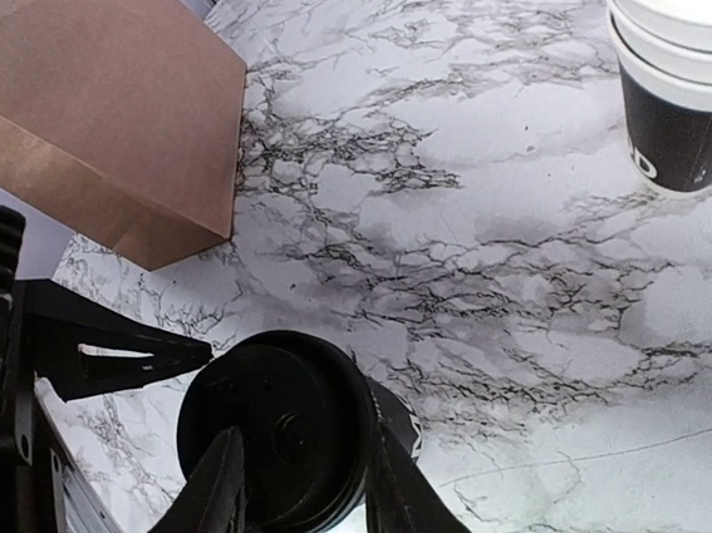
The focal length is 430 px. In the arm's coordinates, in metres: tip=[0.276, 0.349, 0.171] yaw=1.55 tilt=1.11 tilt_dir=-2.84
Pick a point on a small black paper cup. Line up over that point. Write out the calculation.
Small black paper cup: at (668, 109)
Going straight down, the gripper lands at: (459, 450)
Gap right in the image: about 0.146 m
Gap up in the image: about 0.110 m
Image right, in the arm's axes = (cos(yaw), sin(yaw)) = (cos(1.55), sin(1.55)) = (0.021, 1.000)
Image up, in the arm's axes = (-sin(yaw), cos(yaw)) = (-1.000, 0.021)
Move = gap right * image right + gap up * image up = 0.146 * (0.021, 1.000) + 0.110 * (-1.000, 0.021) = (-0.107, 0.148) m
Target = tip + move = (0.276, 0.349) + (-0.107, 0.148) = (0.169, 0.497) m
Length of the move = sqrt((-0.107)^2 + 0.148^2) = 0.183 m
Lined up already (within 0.02 m)? 0.183 >= 0.02, so no
